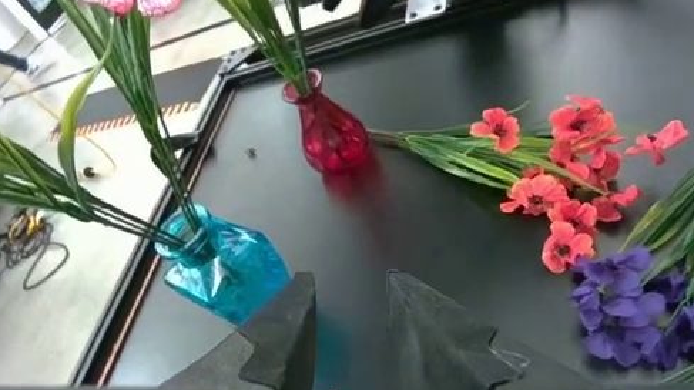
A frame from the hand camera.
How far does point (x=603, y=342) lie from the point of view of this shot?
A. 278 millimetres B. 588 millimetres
A
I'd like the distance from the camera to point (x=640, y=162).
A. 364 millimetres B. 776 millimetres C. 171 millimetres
A
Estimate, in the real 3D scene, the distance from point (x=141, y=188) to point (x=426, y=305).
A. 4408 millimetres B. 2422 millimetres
B
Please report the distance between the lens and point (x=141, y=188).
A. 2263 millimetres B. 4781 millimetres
A
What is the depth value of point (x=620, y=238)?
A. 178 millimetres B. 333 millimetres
B
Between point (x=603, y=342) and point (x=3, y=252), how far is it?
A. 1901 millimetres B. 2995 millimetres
B
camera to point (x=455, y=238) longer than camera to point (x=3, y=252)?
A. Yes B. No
B
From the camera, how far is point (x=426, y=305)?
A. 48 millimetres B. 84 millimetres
B
